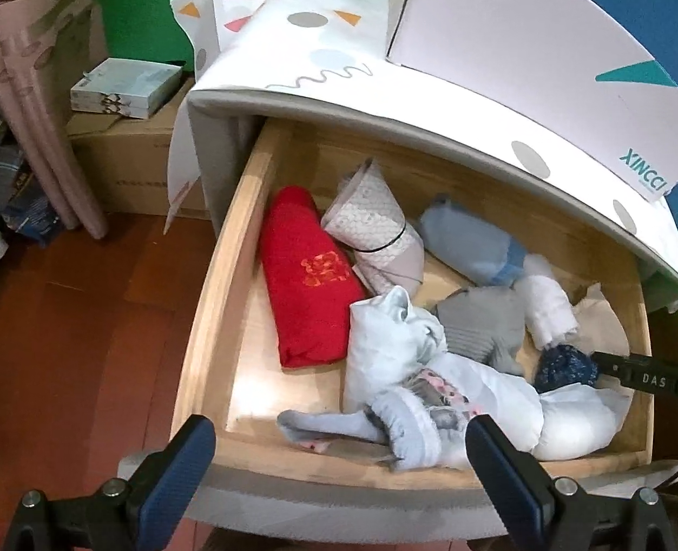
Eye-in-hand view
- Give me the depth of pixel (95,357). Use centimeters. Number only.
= 49
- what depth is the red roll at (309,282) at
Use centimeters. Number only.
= 23
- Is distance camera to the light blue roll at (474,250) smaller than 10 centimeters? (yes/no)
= No.
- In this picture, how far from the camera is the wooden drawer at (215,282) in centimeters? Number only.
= 18
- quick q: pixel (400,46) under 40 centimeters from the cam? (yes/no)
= Yes.
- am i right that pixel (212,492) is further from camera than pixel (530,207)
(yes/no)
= No.
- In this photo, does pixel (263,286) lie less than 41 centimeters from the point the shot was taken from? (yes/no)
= Yes.
